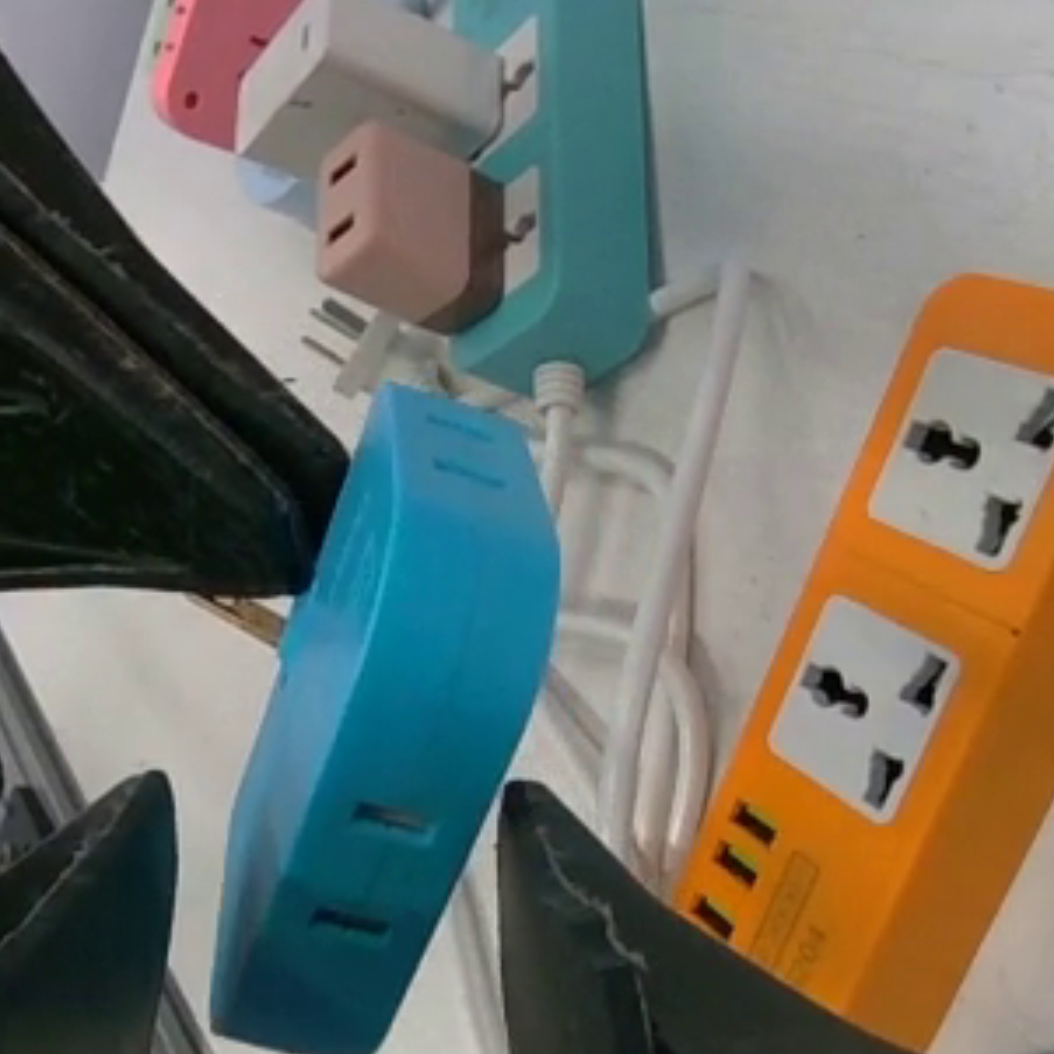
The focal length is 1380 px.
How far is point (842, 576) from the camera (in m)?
0.265
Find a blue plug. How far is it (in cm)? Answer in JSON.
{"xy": [418, 639], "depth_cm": 11.9}
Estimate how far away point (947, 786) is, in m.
0.238
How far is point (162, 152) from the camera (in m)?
0.725
